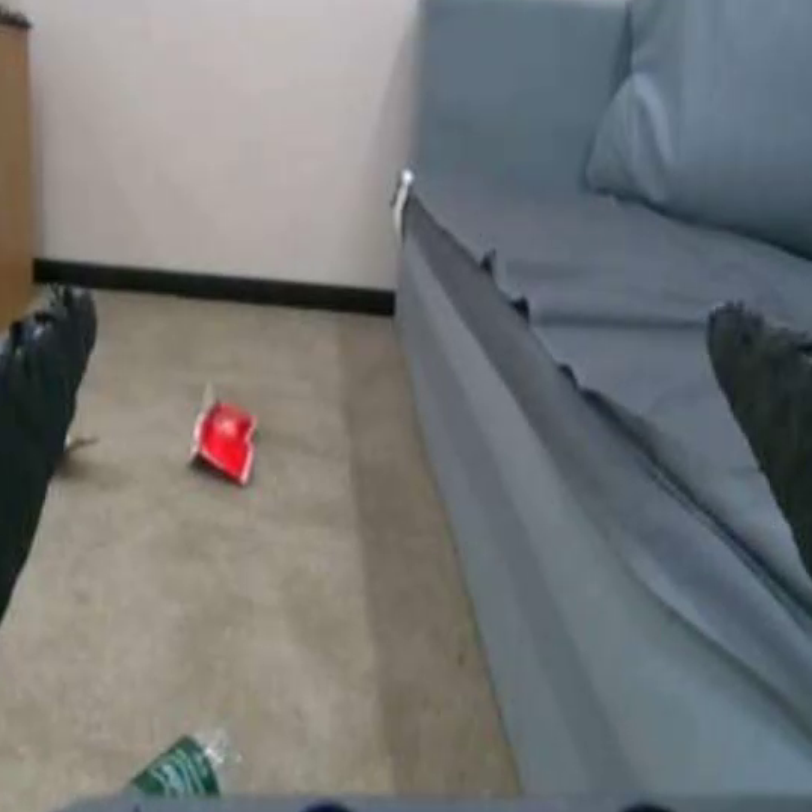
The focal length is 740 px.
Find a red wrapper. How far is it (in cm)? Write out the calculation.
Location: (222, 429)
Opposite edges: (197, 423), (253, 452)
Size in pixels = √((253 − 197)² + (452 − 423)²) = 63 px
True size ≈ 9.1 cm
Distance from the camera = focal length × true size ÷ size in pixels = 740 × 9.1 ÷ 63 = 106.9 cm
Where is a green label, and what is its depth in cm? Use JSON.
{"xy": [181, 773], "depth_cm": 56.8}
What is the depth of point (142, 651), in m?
0.774
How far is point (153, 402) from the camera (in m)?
1.265
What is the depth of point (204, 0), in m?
1.615
